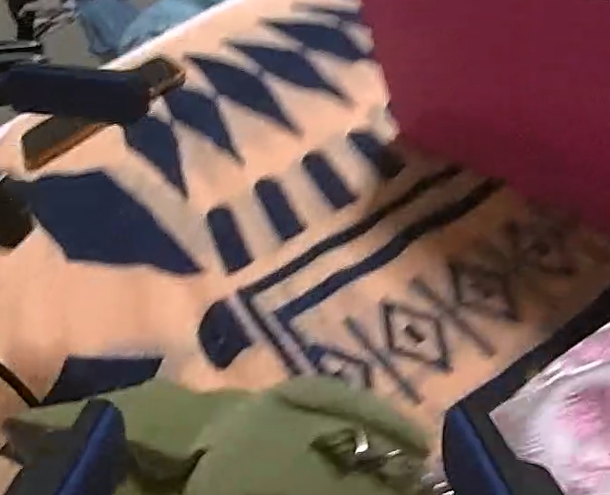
Measured from the camera, the spot at (116, 386) is 224 mm away.
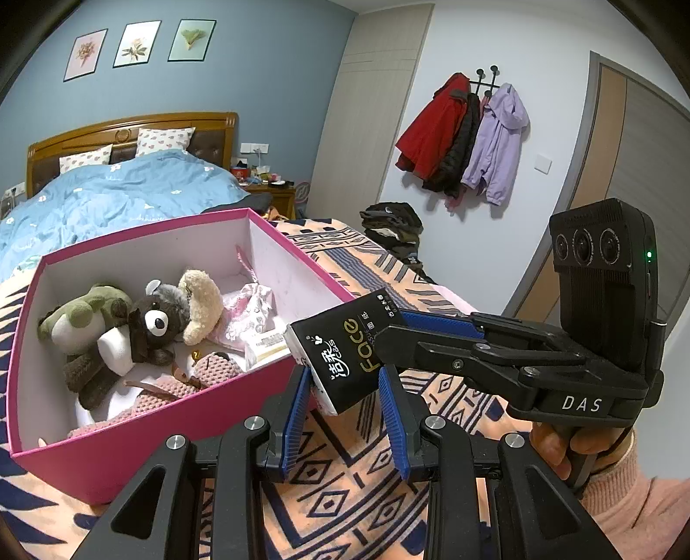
Measured from the camera, the spot at (471, 135) is 1183 mm away.
